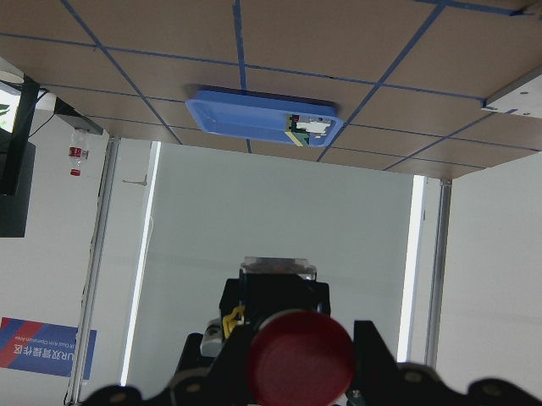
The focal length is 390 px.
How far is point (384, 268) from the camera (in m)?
2.482
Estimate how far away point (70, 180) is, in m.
2.525
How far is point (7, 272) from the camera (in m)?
2.497
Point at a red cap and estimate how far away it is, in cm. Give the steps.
Pixel: (301, 363)
Endpoints: (248, 358), (354, 358)
Apparent span = 354 − 248 = 106 px
Real span ≈ 3.6 cm
Depth = focal length × real span ÷ apparent span = 390 × 3.6 ÷ 106 = 13.2 cm
